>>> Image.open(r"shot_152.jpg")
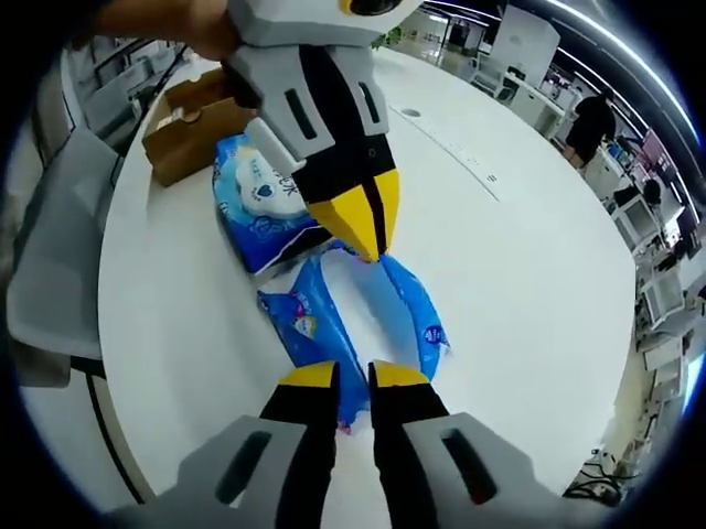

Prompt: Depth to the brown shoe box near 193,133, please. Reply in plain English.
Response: That's 210 mm.

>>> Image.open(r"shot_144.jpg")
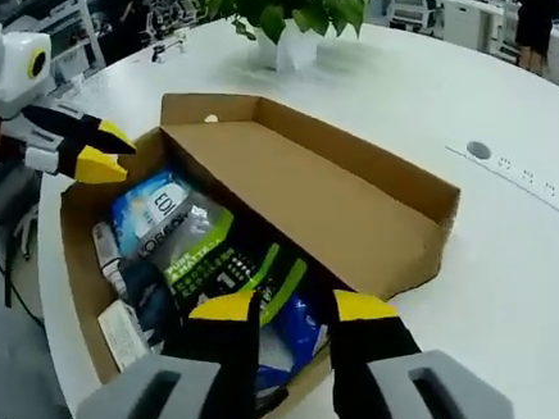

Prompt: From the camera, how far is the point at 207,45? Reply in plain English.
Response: I'd estimate 905 mm.

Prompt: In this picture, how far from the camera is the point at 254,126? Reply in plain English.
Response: Looks like 364 mm.

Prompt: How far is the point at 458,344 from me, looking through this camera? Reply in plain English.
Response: Its depth is about 167 mm.

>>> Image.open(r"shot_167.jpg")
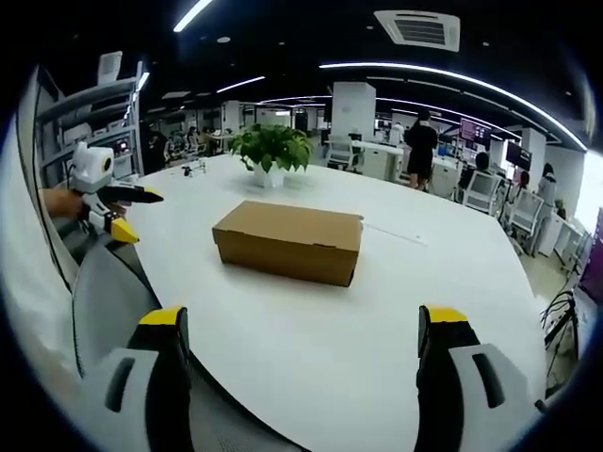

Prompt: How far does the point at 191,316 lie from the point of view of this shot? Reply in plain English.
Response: Its depth is about 286 mm.

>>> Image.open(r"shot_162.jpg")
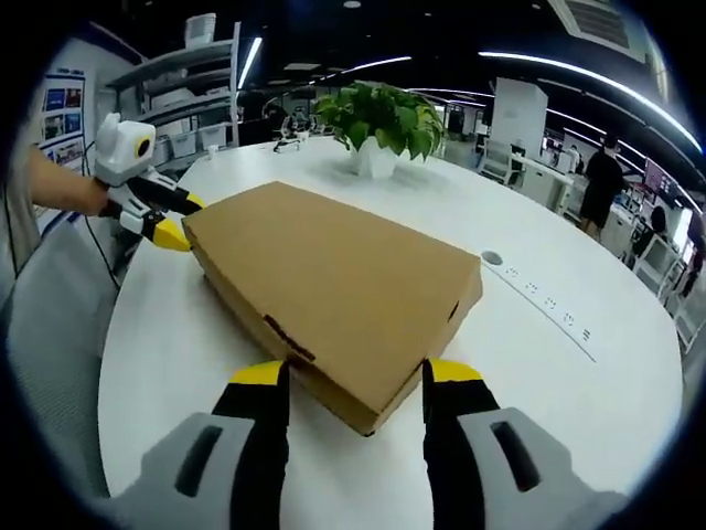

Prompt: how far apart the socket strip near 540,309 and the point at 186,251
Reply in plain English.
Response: Just about 455 mm.

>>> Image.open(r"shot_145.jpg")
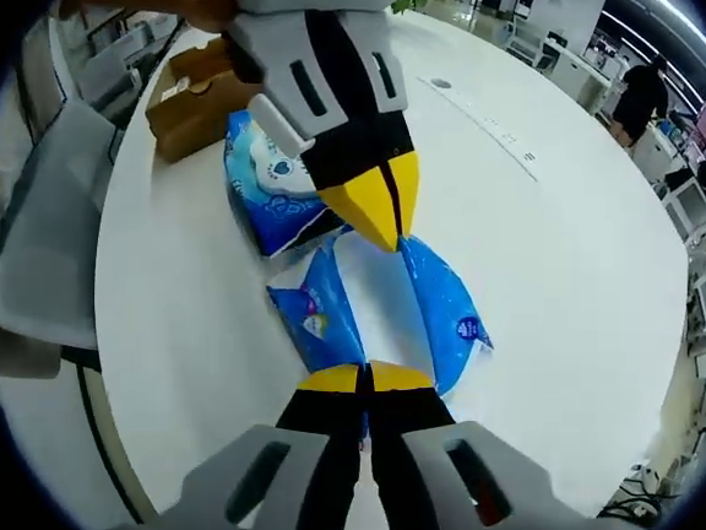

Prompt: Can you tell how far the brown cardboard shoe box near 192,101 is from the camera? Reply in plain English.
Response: Somewhere near 211 mm.

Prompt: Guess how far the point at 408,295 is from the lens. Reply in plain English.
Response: The depth is 195 mm.

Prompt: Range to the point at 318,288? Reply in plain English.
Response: The point at 318,288 sits about 145 mm away.

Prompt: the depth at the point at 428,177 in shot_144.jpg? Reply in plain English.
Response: Close to 229 mm.

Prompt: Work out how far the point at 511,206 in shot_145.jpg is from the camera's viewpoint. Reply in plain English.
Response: It's 244 mm away.

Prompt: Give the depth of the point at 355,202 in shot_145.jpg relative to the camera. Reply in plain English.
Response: Maybe 105 mm.

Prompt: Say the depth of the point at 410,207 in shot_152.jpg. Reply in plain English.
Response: I'd say 258 mm.

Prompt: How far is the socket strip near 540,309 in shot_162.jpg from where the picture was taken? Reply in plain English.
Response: That's 245 mm.

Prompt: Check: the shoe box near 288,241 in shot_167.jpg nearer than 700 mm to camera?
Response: yes

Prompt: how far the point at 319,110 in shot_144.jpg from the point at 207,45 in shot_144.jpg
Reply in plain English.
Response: Looks like 774 mm.

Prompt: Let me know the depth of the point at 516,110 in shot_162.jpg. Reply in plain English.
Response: Somewhere near 3369 mm.

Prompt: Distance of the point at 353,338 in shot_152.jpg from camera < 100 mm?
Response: no

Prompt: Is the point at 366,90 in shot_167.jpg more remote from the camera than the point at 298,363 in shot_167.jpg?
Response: yes

